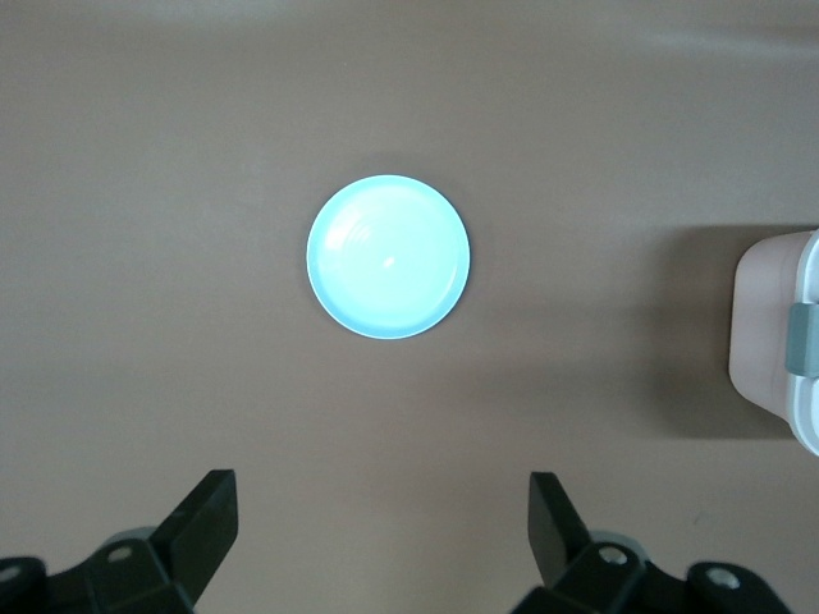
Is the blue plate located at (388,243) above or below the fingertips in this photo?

above

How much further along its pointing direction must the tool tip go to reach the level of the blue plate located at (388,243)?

42 centimeters

